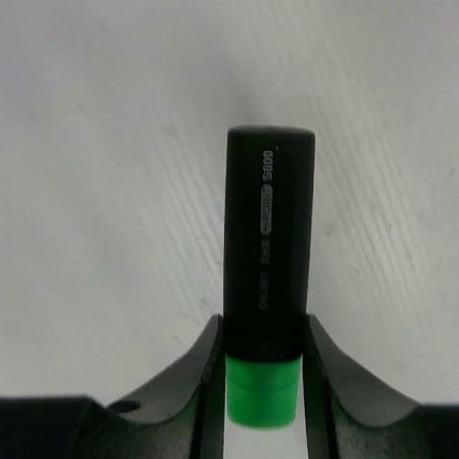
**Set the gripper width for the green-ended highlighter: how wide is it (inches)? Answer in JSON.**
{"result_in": 1.0}

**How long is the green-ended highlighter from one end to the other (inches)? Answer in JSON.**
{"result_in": 3.6}

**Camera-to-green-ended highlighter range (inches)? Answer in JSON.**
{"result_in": 4.6}

